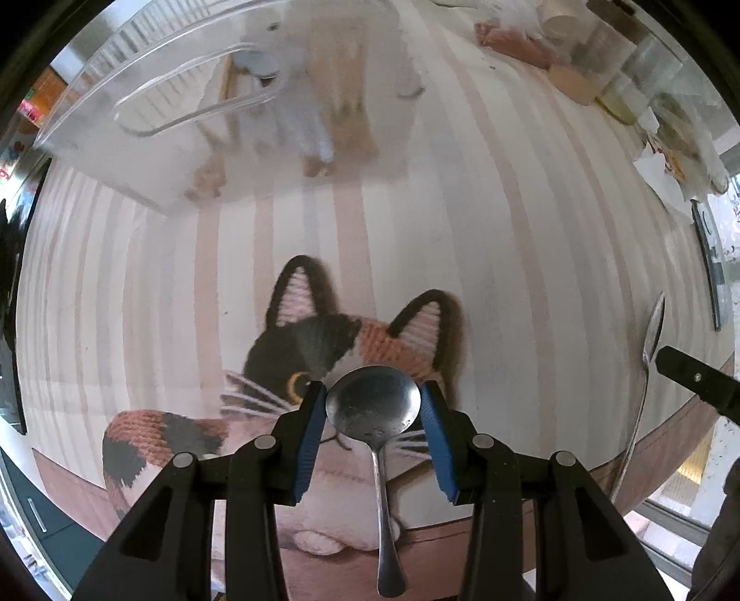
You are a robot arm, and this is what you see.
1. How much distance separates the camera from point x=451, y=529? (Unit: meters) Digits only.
0.127
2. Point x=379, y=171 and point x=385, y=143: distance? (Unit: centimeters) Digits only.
2.2
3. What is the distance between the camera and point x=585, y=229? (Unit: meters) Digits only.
0.148
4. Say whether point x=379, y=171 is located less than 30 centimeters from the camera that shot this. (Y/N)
Y
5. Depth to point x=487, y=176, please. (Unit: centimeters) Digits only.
14.8
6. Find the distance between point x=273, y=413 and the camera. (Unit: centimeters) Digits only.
13.0
